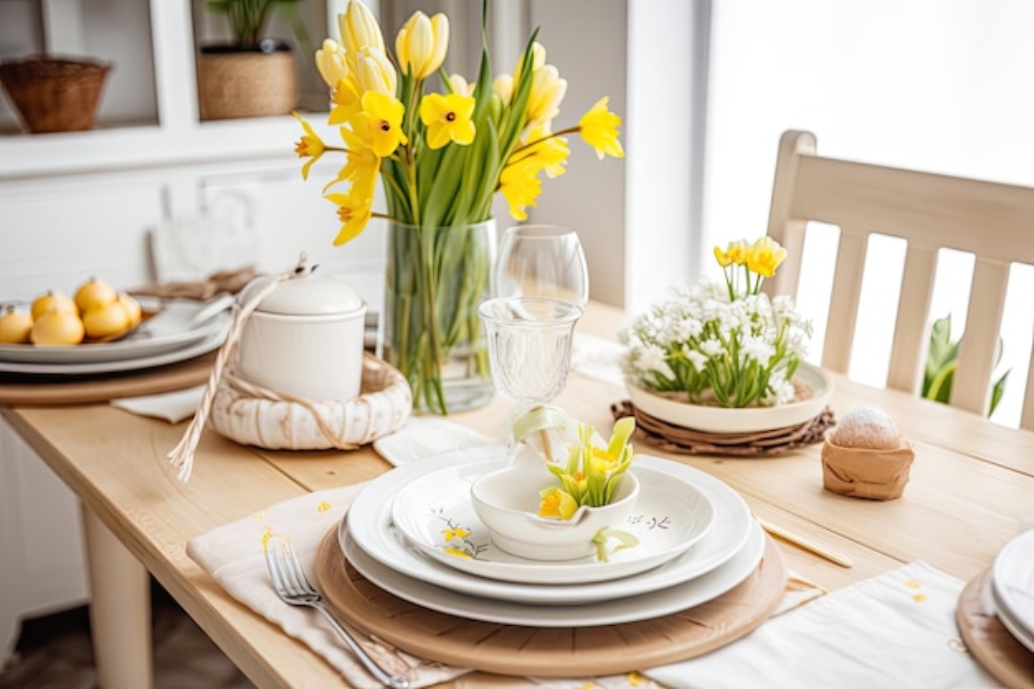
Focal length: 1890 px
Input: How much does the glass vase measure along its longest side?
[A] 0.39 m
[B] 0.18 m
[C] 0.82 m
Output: B
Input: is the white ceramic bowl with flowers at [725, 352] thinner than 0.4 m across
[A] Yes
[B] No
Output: A
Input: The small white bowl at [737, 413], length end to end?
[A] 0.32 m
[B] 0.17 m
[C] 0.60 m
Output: B
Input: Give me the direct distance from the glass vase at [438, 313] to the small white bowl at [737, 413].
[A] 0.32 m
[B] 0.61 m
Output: A
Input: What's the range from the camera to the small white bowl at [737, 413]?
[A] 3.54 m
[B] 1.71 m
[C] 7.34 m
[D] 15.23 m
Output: B
